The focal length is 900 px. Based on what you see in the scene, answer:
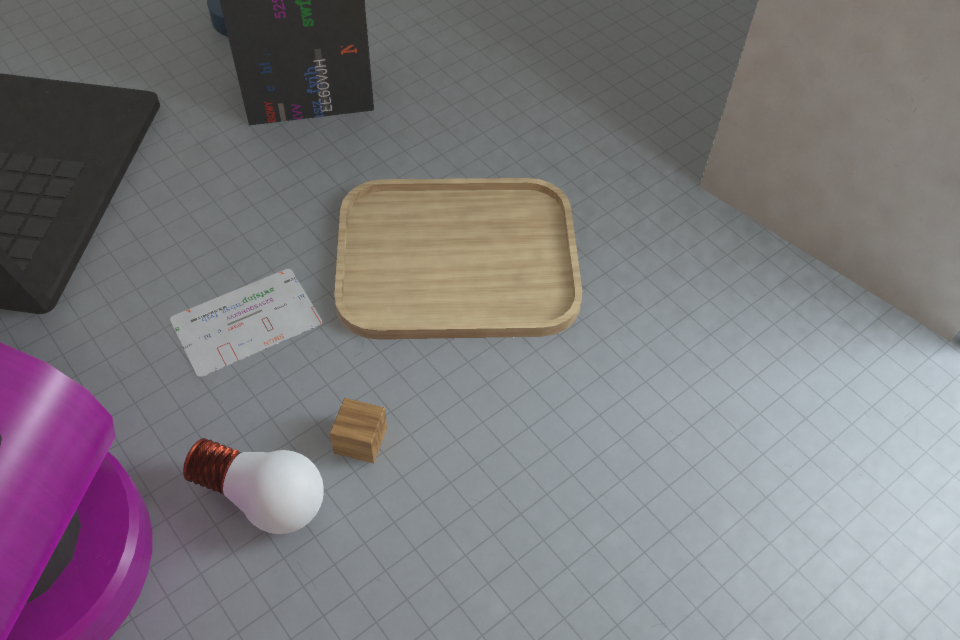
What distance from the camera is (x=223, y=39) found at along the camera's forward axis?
76.3cm

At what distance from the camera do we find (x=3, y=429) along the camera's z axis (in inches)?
15.49

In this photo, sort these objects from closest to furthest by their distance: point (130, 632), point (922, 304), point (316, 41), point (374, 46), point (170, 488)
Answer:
point (130, 632)
point (170, 488)
point (922, 304)
point (316, 41)
point (374, 46)

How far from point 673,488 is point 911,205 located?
230 millimetres

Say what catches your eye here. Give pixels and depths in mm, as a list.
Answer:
- block (358, 430): 519 mm
- tray (457, 259): 625 mm

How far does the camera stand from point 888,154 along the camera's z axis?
21.57 inches

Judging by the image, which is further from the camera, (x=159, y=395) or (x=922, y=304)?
(x=922, y=304)

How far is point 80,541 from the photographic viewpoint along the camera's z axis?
0.47m

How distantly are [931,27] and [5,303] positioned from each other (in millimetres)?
575

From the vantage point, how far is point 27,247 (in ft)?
1.99

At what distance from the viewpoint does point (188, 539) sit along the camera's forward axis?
0.51m

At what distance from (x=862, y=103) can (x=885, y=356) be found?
16.6cm

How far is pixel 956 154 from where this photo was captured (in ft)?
1.70

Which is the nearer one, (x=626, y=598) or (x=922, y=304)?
(x=626, y=598)

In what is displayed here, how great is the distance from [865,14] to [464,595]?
39.1 centimetres

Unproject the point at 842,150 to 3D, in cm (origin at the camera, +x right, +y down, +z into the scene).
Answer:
(22.9, -10.7, 56.9)

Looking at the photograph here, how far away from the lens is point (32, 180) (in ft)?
2.11

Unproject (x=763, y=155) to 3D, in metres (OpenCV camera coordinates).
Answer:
(0.193, -0.112, 0.616)
